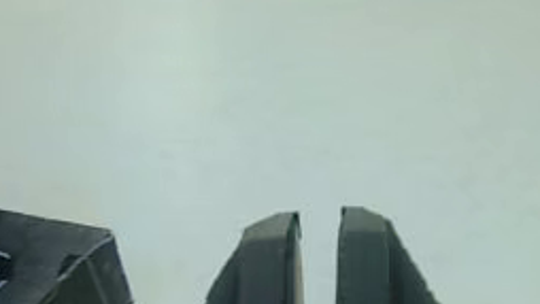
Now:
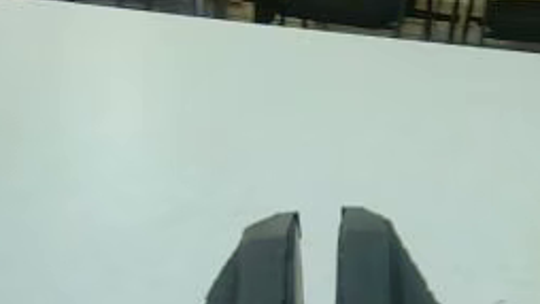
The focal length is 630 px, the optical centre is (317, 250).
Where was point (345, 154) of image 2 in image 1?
[408, 50]
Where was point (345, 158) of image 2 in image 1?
[408, 54]
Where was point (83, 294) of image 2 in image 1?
[135, 172]
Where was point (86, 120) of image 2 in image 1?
[137, 18]
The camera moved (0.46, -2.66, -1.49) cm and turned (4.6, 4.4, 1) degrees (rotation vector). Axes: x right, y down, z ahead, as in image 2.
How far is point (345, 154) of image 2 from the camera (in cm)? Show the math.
Same point in image 1: (408, 50)
Lens distortion: small
With the camera's turn undone = (408, 50) rotated by (-4.6, -4.4, -1) degrees = (355, 105)
Disparity in y = 105 − 154 = -49 px
Pixels from centre = 105 − 250 = -145 px
Depth = (focal length × move down − pixels from centre × move ahead) / disparity = (630 × (-2.66) − (-145) × (-1.49)) / (-49) = (-1675.8 − 216.05) / (-49) = -1891.85 / (-49) = 38.6 cm
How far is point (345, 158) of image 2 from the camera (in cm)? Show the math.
Same point in image 1: (408, 54)
Lens distortion: small
With the camera's turn undone = (408, 54) rotated by (-4.6, -4.4, -1) degrees = (355, 108)
Disparity in y = 108 − 158 = -50 px
Pixels from centre = 108 − 250 = -142 px
Depth = (focal length × move down − pixels from centre × move ahead) / disparity = (630 × (-2.66) − (-142) × (-1.49)) / (-50) = (-1675.8 − 211.58) / (-50) = -1887.38 / (-50) = 37.7 cm
